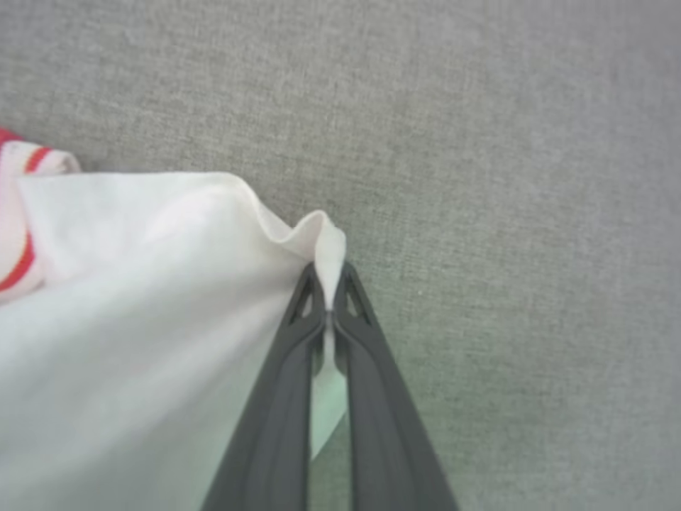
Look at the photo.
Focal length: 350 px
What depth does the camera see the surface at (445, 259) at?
The surface at (445, 259) sits about 0.118 m away.
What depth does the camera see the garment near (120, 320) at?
The garment near (120, 320) sits about 0.086 m away.
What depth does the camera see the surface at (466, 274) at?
The surface at (466, 274) sits about 0.120 m away.
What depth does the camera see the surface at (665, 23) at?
The surface at (665, 23) sits about 0.160 m away.
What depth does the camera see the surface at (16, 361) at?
The surface at (16, 361) sits about 0.078 m away.
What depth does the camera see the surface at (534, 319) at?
The surface at (534, 319) sits about 0.128 m away.
